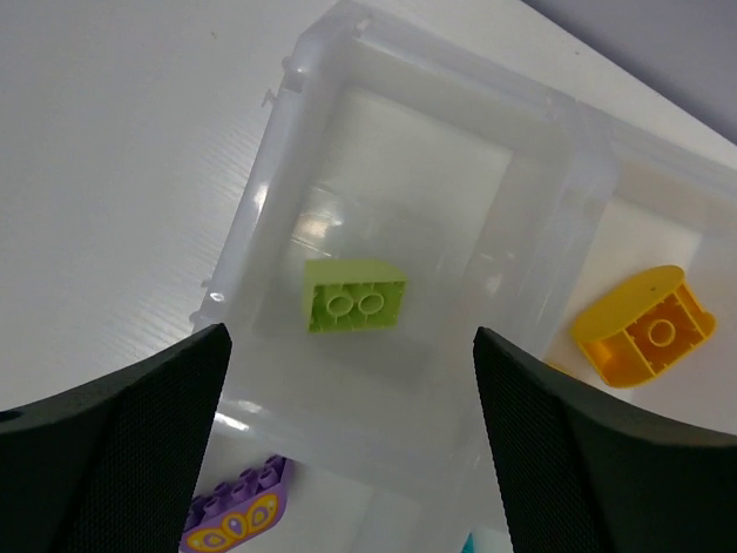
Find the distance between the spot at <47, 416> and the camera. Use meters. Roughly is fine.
That's 0.08 m.
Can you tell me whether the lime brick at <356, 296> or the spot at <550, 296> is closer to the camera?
The spot at <550, 296>, it seems.
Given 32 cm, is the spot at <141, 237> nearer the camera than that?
yes
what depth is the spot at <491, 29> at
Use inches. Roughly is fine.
Depth: 9 in.
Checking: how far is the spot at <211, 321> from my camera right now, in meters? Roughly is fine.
It's 0.18 m away.
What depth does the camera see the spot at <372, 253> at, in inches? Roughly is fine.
Close to 10 in.
